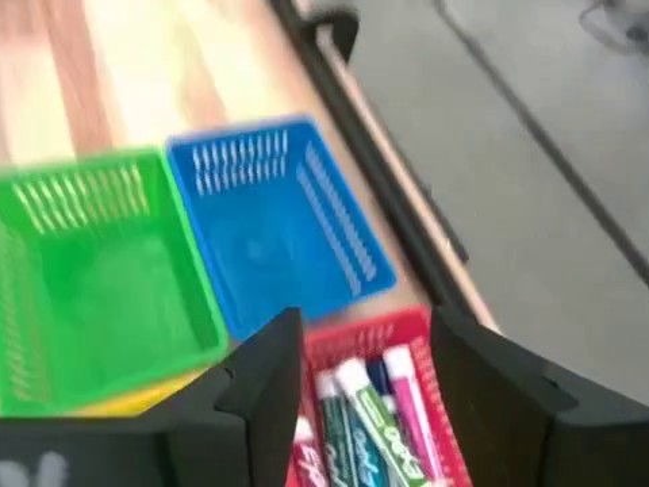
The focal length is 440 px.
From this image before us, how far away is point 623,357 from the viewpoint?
55.02 inches

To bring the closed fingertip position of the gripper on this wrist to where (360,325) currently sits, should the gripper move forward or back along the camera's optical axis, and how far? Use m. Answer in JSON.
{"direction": "forward", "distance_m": 0.162}

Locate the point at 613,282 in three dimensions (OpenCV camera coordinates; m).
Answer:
(1.019, 0.136, 1.539)

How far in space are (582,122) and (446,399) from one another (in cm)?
224.4

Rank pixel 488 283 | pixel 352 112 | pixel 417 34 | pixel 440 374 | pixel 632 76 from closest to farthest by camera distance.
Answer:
pixel 440 374, pixel 352 112, pixel 488 283, pixel 417 34, pixel 632 76

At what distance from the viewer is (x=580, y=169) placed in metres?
1.790

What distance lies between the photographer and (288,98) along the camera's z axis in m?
0.428

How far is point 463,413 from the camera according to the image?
8.7cm

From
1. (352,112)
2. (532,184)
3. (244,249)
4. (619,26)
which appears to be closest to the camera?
(244,249)

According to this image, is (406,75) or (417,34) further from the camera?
(417,34)

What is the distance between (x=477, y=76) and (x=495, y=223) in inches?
31.02

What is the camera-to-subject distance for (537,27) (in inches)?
89.32

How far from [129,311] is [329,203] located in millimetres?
163

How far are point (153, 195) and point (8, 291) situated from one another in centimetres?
11.1

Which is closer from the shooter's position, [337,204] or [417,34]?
[337,204]

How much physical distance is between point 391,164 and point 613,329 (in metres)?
1.420

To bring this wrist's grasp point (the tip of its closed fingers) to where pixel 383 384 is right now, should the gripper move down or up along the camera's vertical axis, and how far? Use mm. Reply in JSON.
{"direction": "down", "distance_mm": 75}

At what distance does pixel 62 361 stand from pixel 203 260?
11.1 cm

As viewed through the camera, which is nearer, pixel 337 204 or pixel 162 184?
pixel 162 184

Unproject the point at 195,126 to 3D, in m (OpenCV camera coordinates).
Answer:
(-0.114, -0.103, 0.387)

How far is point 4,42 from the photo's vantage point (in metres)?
0.383

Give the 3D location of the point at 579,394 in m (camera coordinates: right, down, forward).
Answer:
(0.037, 0.022, 0.063)

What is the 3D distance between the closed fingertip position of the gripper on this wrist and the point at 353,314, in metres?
0.228

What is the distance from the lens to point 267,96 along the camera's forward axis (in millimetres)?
423

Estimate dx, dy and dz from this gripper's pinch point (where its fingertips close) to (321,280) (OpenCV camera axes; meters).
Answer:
(-0.013, 0.010, 0.229)

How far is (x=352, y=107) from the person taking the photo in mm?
418

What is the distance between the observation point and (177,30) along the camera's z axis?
0.439m
